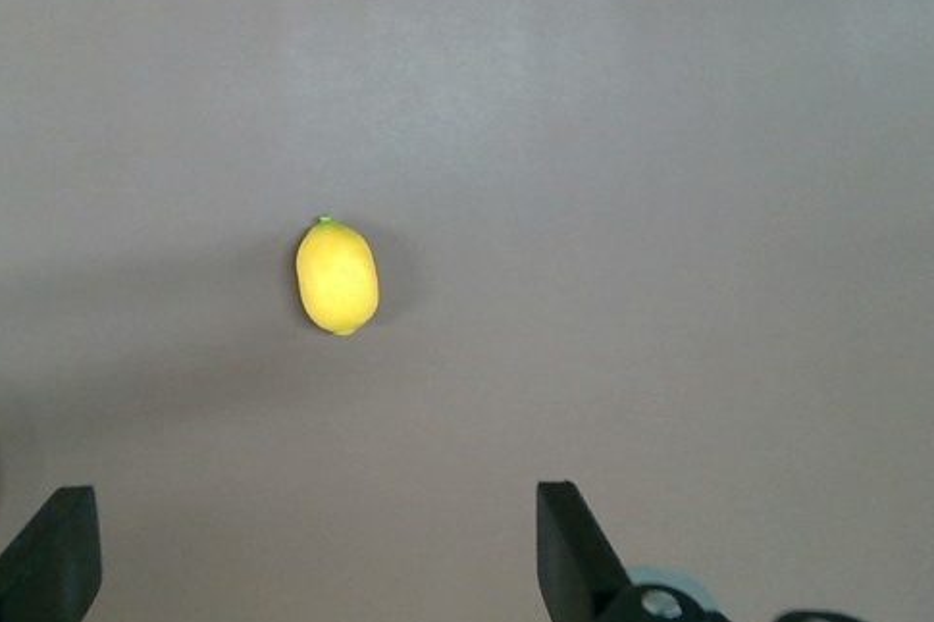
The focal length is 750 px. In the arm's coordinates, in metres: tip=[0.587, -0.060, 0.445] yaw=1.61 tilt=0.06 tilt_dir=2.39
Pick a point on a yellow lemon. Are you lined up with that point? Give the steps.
Yellow lemon: pixel (337, 278)
Spot straight below the gripper: (327, 265)
Gap right in the picture ≈ 0.008 m
Gap up in the picture ≈ -0.009 m
Picture right, in the arm's axes = (cos(yaw), sin(yaw)) = (cos(1.61), sin(1.61)) = (-0.039, 0.999)
Picture up, in the arm's axes = (-sin(yaw), cos(yaw)) = (-0.999, -0.039)
Move = gap right × picture right + gap up × picture up = 0.008 × (-0.039, 0.999) + (-0.009) × (-0.999, -0.039) = (0.009, 0.008) m
New position = tip + move = (0.587, -0.060) + (0.009, 0.008) = (0.596, -0.052) m
Distance to move = √(0.009² + 0.008²) = 0.012 m
Lined up (within 0.02 m)? 0.012 < 0.02, so yes
